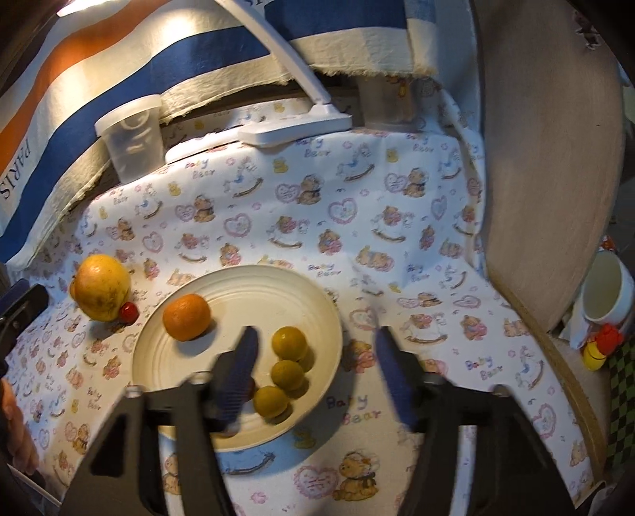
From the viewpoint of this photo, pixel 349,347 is 7.9 inches away.
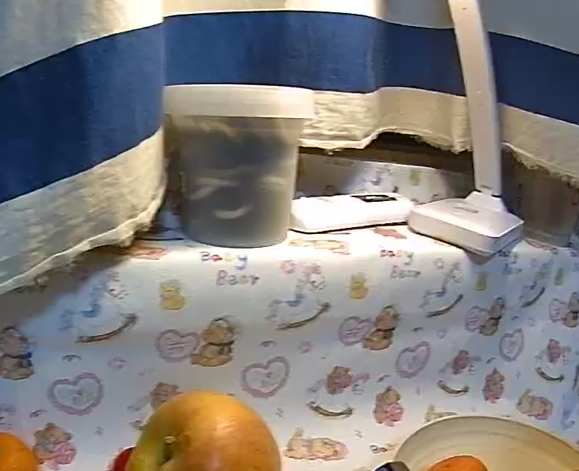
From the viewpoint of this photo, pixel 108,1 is 8.4 inches away.
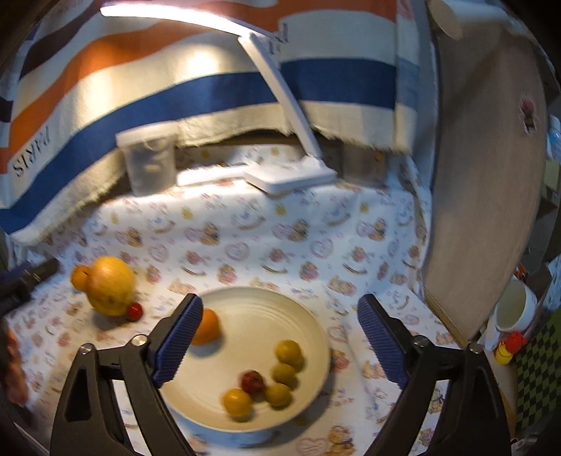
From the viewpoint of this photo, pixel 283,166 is 12.7 inches away.
